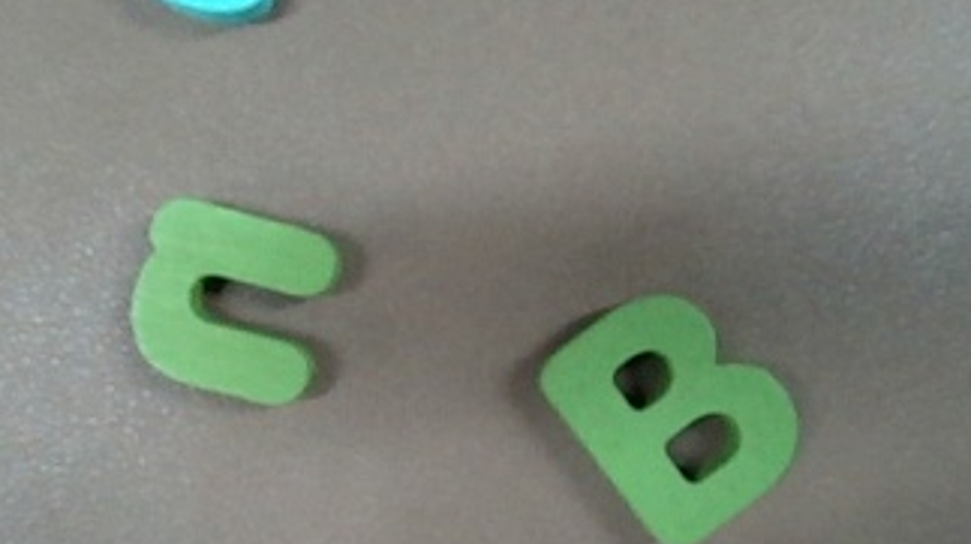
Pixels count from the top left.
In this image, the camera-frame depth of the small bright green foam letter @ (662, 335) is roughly 5.9 in.
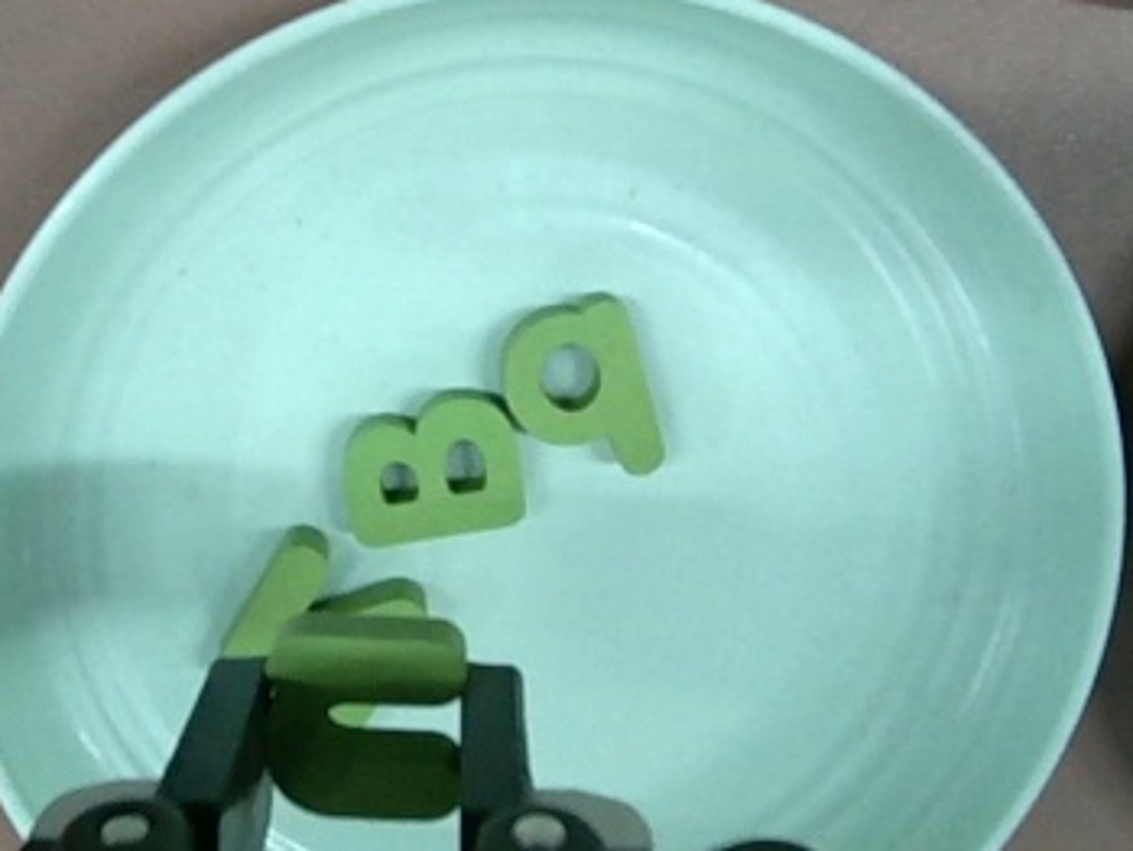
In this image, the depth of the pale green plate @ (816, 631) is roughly 9.3 in.
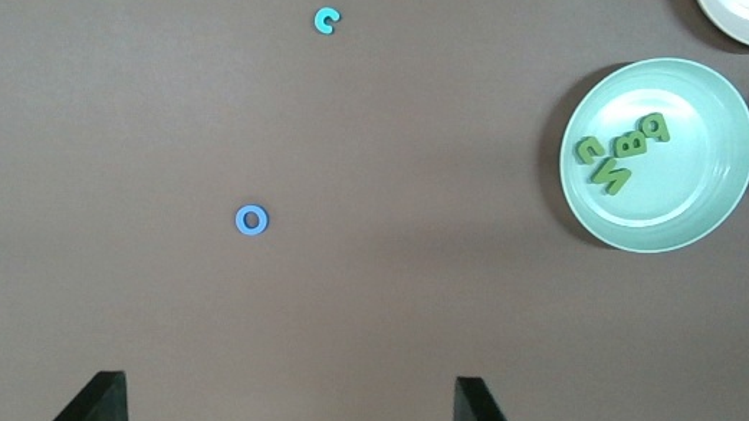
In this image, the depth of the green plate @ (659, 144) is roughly 22.7 in.
